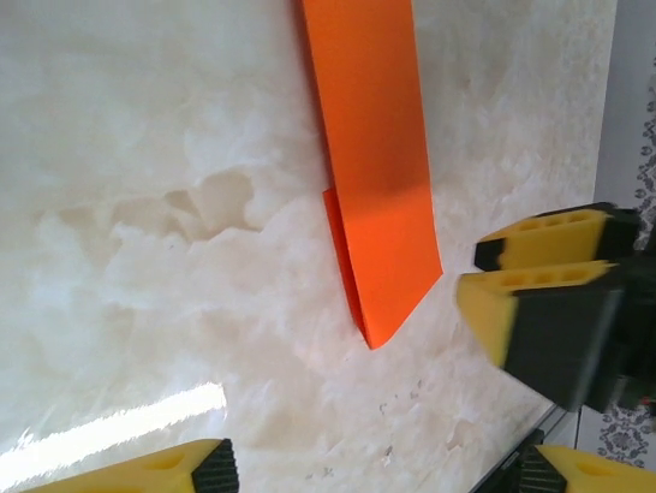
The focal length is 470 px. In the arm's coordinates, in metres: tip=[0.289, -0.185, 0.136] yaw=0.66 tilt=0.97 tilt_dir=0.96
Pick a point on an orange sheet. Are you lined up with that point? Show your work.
Orange sheet: pixel (362, 39)
Going straight down, the gripper lands at: (98, 347)
Error right in the picture ≈ 0.139 m
Error up in the picture ≈ 0.130 m
Picture right, in the arm's axes = (cos(yaw), sin(yaw)) = (cos(0.66), sin(0.66)) = (0.790, 0.613)
Picture up, in the arm's axes = (-sin(yaw), cos(yaw)) = (-0.613, 0.790)
Move = error right × picture right + error up × picture up = 0.139 × (0.790, 0.613) + 0.130 × (-0.613, 0.790) = (0.030, 0.188) m
New position = tip + move = (0.289, -0.185) + (0.030, 0.188) = (0.319, 0.003) m
Length of the move = √(0.030² + 0.188²) = 0.190 m
Lined up (within 0.02 m)? 0.190 ≥ 0.02, so no
